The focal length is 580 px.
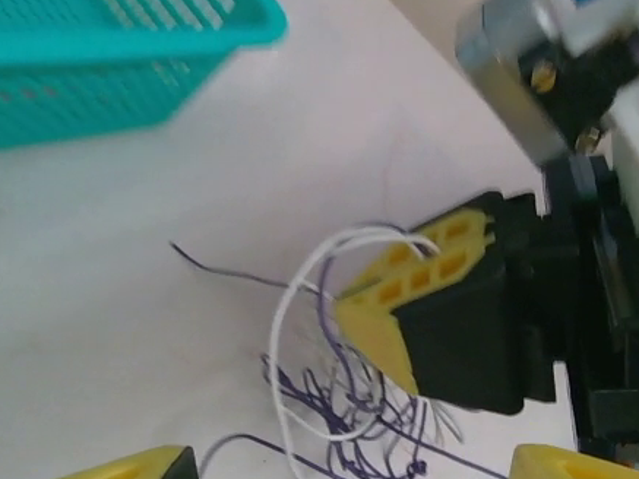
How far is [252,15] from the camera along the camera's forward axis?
1.136 ft

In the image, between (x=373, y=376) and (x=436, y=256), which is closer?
(x=436, y=256)

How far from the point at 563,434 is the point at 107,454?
0.313m

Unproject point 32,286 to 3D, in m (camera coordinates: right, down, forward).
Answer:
(-0.139, 0.023, 0.282)

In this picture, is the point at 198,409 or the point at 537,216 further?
the point at 198,409

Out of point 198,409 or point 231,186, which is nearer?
point 198,409

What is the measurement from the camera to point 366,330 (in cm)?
19.2

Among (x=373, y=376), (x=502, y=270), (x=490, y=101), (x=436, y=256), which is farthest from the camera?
(x=373, y=376)

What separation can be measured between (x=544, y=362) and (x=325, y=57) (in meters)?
0.443

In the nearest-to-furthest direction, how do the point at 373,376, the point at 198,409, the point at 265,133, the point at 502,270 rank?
the point at 502,270, the point at 198,409, the point at 373,376, the point at 265,133

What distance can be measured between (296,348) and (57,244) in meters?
0.140

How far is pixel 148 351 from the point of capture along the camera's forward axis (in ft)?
0.954

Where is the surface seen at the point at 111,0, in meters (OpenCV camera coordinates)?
(-0.144, -0.166, 0.410)

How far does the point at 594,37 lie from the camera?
12.3cm

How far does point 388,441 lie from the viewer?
32.7cm

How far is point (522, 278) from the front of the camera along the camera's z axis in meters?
0.163

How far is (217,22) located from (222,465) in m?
0.260

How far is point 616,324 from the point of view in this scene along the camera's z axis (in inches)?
5.31

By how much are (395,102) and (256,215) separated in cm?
25.2

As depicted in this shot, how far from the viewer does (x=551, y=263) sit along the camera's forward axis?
159 millimetres

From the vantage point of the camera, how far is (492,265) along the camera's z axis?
0.165 meters

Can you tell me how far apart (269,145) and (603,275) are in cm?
31.8

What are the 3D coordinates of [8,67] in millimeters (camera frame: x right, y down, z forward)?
(-128, -71, 244)
